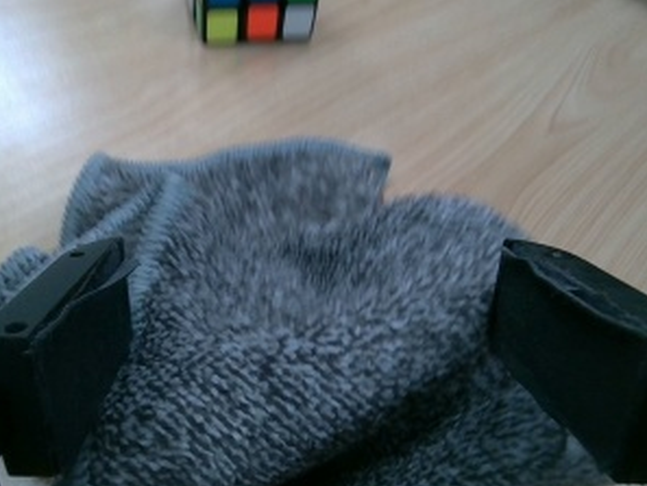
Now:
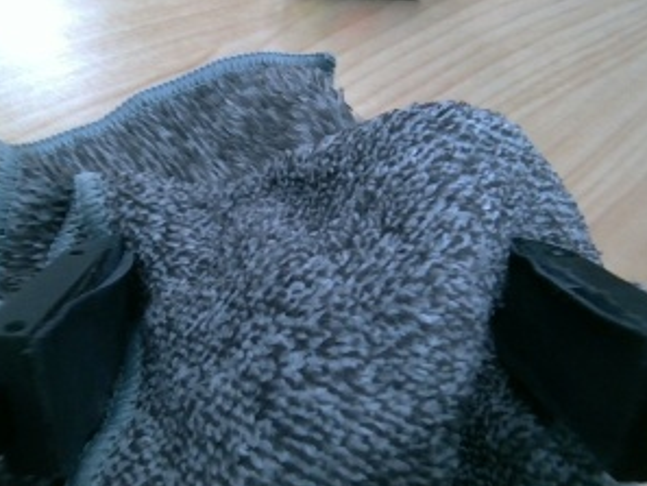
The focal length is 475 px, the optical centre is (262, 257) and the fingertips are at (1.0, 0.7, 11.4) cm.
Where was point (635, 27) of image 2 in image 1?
[487, 48]
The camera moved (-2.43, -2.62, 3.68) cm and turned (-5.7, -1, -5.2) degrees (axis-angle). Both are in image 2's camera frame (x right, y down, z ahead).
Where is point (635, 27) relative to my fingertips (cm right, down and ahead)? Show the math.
Same point in image 1: (487, 48)
Lens distortion: small
With the camera's turn undone = (487, 48) rotated by (5.7, 1, 5.2) degrees = (530, 10)
Shift in x = 530 - 635 = -105 px
Pixels from centre = 530 - 262 = 268 px
Depth = (focal length × move right - pixels from centre × move ahead) / shift = (475 × (-2.43) - 268 × 3.68) / (-105) = (-1154.25 - 986.24) / (-105) = -2140.49 / (-105) = 20.4 cm
Right of the camera ≈ 16.2 cm
Down from the camera ≈ -10.0 cm
Offset = (right, down, depth) - fingertips = (16.2, -10.0, 20.4) - (1.0, 0.7, 11.4) = (15.2, -10.7, 9.0) cm
Between the fingers? no
